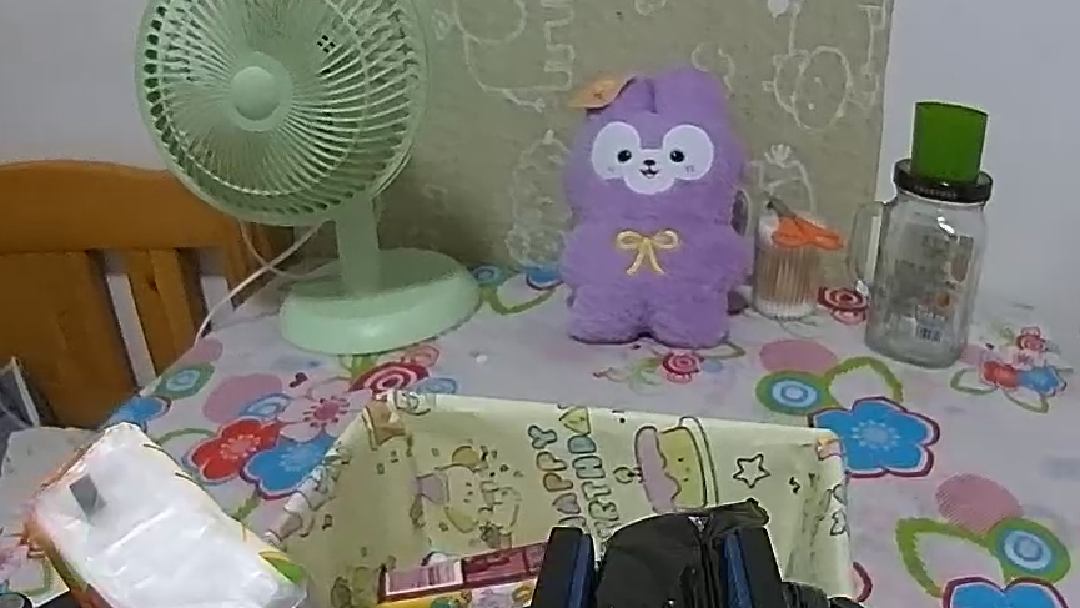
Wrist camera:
Input: Suppose the frame were flipped horizontally; would the green lid then be rightward of the purple plush toy?
Output: No.
Input: Which side of the image centre is crowded by the cotton-swab jar, right or left?
Output: Right.
Input: If a flashlight at the cotton-swab jar were aimed straight at the green lid, which way across the photo would its beam point, right or left?
Output: Right.
Input: Measuring in pixels up from the bottom edge of the photo, is the green desk fan at a greater height than the cotton-swab jar?
Output: Yes.
Input: Which image direction, right or left, takes a centred tool away from the green desk fan?
Output: Right.
Input: Turn the image upside down: which of the cotton-swab jar or the green lid would now appear lower?
Output: The green lid.
